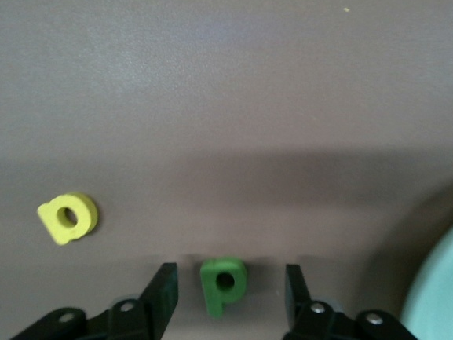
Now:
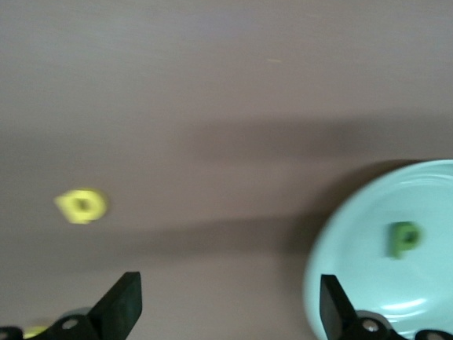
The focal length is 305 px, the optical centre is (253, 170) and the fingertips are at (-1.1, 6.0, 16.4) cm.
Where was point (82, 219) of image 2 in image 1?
[70, 237]
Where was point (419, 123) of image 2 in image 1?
out of view
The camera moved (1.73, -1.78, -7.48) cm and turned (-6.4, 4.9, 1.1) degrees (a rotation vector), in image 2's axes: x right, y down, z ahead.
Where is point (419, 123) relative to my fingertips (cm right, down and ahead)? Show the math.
Same point in image 1: out of view, so can't triangulate
Depth by eye ≈ 23.5 cm
Right of the camera ≈ 13.0 cm
Down from the camera ≈ -3.6 cm
Offset = (right, down, depth) − fingertips = (13.0, -3.6, 23.5) − (-1.1, 6.0, 16.4) = (14.1, -9.6, 7.1) cm
Between the fingers? no
